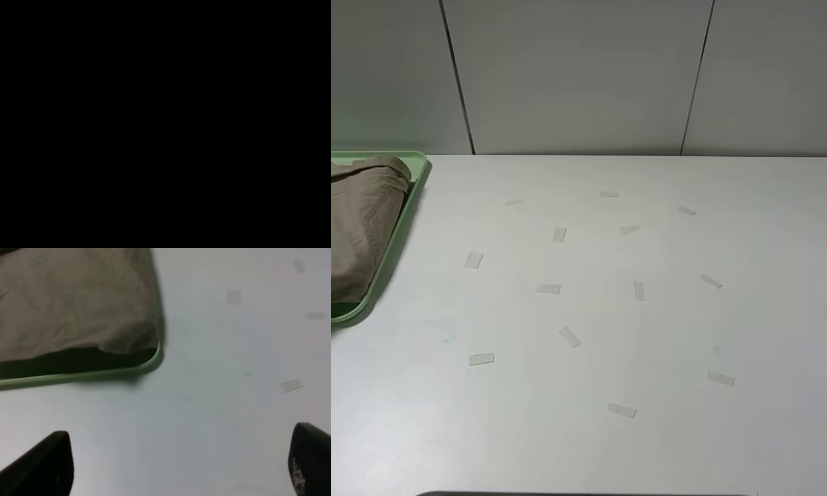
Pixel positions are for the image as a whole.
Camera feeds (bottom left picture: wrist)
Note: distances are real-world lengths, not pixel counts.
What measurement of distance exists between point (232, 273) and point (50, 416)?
0.34 m

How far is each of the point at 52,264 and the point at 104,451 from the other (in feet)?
0.80

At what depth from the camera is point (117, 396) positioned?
0.38 metres

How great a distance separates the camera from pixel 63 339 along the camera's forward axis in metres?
0.34

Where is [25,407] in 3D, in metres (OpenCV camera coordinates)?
(-0.163, 0.043, 0.370)

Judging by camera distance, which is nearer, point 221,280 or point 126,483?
point 126,483

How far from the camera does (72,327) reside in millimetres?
349

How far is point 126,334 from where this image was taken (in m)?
0.35

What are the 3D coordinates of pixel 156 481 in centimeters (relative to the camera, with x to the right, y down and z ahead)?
(-1.0, 11.6, 33.2)

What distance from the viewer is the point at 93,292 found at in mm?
379

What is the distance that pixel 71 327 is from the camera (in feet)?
1.14

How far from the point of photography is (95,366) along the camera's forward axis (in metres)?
0.39

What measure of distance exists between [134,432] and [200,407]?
0.276 feet

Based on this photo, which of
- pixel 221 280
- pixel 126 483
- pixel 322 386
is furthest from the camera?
pixel 221 280

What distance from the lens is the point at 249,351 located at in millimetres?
422

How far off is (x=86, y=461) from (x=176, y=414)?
0.11 metres

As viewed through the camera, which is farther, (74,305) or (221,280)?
(221,280)

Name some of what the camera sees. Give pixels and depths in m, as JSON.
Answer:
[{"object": "tray", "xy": [155, 358], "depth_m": 0.404}]
